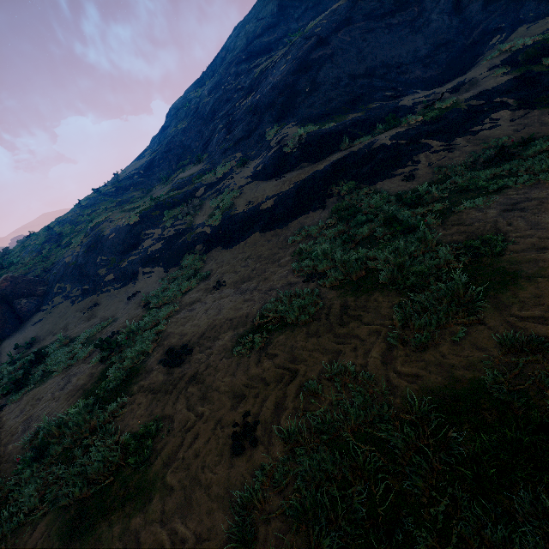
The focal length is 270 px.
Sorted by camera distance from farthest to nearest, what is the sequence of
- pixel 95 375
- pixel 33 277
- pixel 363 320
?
pixel 33 277 > pixel 95 375 > pixel 363 320

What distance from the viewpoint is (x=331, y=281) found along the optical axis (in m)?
5.29

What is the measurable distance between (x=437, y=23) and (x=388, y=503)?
2337 centimetres

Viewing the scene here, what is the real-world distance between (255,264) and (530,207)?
6541mm

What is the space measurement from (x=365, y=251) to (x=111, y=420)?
5495 millimetres

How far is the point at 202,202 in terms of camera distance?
1545 centimetres

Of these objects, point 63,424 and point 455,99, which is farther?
point 455,99

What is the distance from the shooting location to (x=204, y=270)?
34.8 ft

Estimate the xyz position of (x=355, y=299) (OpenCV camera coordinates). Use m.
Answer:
(1.35, 0.42, 4.57)

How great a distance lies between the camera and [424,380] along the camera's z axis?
2.73m

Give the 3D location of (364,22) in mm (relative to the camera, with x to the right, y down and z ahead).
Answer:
(5543, -15420, 16812)

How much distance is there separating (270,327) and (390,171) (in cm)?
789

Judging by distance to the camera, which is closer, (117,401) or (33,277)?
(117,401)

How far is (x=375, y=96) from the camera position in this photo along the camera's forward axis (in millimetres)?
14422

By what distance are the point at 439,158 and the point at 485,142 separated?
129 cm

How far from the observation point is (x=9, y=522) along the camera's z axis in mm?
3408

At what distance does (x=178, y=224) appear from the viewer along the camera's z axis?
14.8 metres

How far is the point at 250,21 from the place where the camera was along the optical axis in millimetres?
33125

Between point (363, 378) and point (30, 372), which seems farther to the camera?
point (30, 372)

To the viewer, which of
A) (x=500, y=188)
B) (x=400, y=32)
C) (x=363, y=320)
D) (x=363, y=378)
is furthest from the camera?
(x=400, y=32)

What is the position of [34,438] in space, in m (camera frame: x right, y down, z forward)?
(-4.33, 2.97, 4.96)

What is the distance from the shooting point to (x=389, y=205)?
790 centimetres

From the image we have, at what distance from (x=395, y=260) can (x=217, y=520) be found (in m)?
3.99
